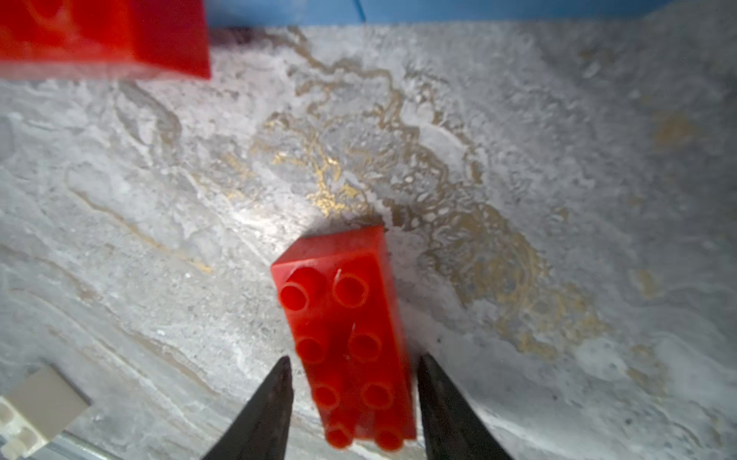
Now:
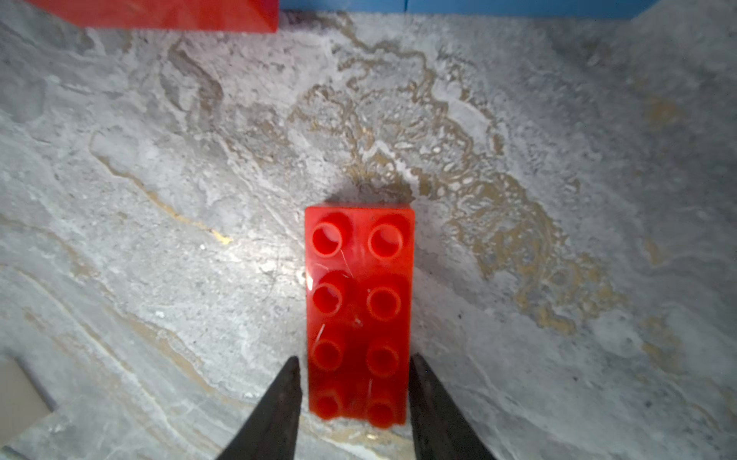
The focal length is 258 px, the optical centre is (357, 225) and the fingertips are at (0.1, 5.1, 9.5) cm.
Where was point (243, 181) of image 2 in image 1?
[215, 214]
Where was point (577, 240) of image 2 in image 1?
[563, 270]
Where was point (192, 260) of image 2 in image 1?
[180, 287]
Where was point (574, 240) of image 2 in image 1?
[559, 270]
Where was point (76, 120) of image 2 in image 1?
[48, 157]
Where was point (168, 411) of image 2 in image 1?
[183, 409]
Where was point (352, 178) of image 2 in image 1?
[322, 210]
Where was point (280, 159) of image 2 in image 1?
[248, 192]
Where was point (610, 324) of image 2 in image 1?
[593, 351]
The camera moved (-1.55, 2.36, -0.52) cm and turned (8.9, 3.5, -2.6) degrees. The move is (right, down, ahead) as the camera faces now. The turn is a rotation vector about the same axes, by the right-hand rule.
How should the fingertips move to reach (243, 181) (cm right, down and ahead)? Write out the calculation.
Same point in image 1: (215, 214)
Lens distortion: small
Without the rotation = (215, 214) rotated by (-8.9, -3.5, 2.6) degrees = (193, 247)
Parallax in y = 247 − 181 = 66 px
Pixels from centre = 247 − 225 = 22 px
Depth = (focal length × move down − pixels from centre × move ahead) / parallax = (258 × 2.36 − 22 × (-0.52)) / 66 = (608.88 − (-11.44)) / 66 = 620.32 / 66 = 9.4 cm
Right of the camera = (x − centre x) × depth / focal length = (243 − 357) × 9.4 / 258 = -4.2 cm
Down from the camera = (y − centre y) × depth / focal length = (181 − 225) × 9.4 / 258 = -1.6 cm
From the fingertips = (right, down, depth) − fingertips = (-4.2, -1.6, 9.4) − (0.1, 5.1, 9.5) = (-4.3, -6.7, -0.1) cm
If I closed now, would that point be between the fingertips? no
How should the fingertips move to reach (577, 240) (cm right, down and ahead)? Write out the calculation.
Same point in image 1: (563, 270)
Lens distortion: small
Without the rotation = (563, 270) rotated by (-8.9, -3.5, 2.6) degrees = (543, 319)
Parallax in y = 319 − 240 = 79 px
Pixels from centre = 319 − 225 = 94 px
Depth = (focal length × move down − pixels from centre × move ahead) / parallax = (258 × 2.36 − 94 × (-0.52)) / 79 = (608.88 − (-48.88)) / 79 = 657.76 / 79 = 8.3 cm
Right of the camera = (x − centre x) × depth / focal length = (577 − 357) × 8.3 / 258 = 7.1 cm
Down from the camera = (y − centre y) × depth / focal length = (240 − 225) × 8.3 / 258 = 0.5 cm
From the fingertips = (right, down, depth) − fingertips = (7.1, 0.5, 8.3) − (0.1, 5.1, 9.5) = (7.0, -4.6, -1.2) cm
If I closed now, would that point be between the fingertips? no
